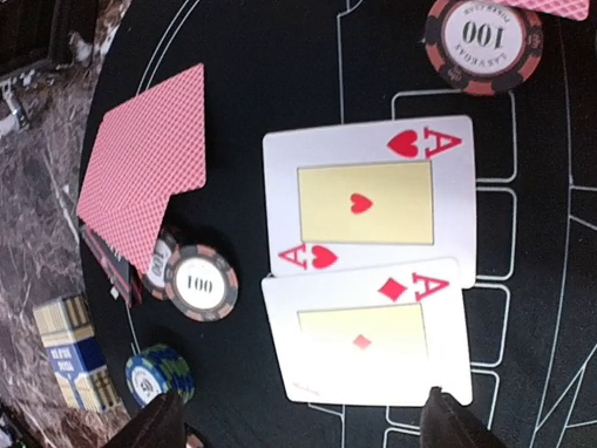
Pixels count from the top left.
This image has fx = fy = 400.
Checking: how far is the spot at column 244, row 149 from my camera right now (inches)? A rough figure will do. 7 inches
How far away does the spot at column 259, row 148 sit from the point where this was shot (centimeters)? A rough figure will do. 17 centimeters
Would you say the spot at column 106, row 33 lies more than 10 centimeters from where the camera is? Yes
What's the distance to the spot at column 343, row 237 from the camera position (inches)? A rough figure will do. 6 inches
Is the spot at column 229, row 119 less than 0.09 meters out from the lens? No
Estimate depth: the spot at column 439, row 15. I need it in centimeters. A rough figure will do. 12 centimeters
